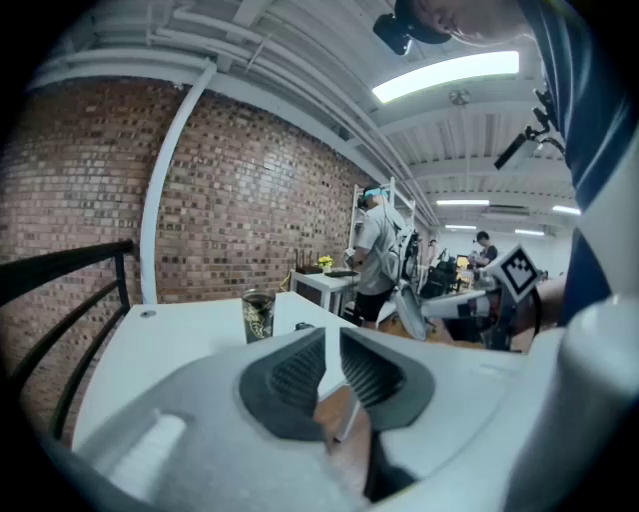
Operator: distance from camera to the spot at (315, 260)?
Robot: 175 centimeters
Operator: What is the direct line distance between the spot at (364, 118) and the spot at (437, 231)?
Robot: 423 centimeters
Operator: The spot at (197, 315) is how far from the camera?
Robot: 41 centimeters
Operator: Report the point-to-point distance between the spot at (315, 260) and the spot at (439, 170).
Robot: 307 centimeters
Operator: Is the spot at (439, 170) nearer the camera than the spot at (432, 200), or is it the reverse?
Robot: the spot at (439, 170)
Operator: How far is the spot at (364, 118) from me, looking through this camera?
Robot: 137 centimeters
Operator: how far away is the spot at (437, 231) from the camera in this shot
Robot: 408 centimeters
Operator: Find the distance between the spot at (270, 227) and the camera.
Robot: 133 centimeters
